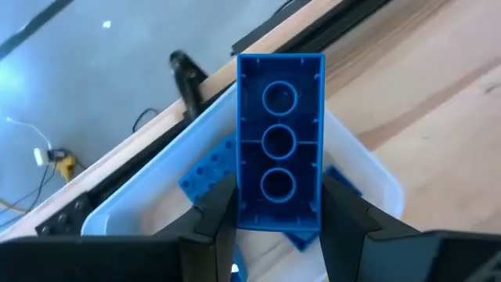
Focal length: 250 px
the blue block at [280, 78], width
Use m. Answer: 0.030 m.
How far does the camera sit from the blue block at [280, 78] (m)? Answer: 0.096 m.
What would a ruler say the blue block at [280, 78] is, lengthwise (m)? Answer: 0.063 m.
